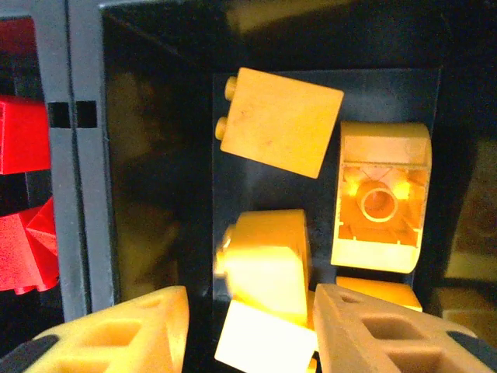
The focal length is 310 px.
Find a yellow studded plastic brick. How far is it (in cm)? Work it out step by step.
Location: (278, 124)
Edges: (230, 106), (330, 135)
Size in pixels = sqrt((330 - 230)^2 + (135 - 106)^2) = 104 px
Physical size ≈ 3.8 cm
Depth = focal length * physical size / size in pixels = 310 * 3.8 / 104 = 11.3 cm
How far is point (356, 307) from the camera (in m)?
0.07
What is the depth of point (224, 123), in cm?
11.9
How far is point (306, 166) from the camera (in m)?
0.11
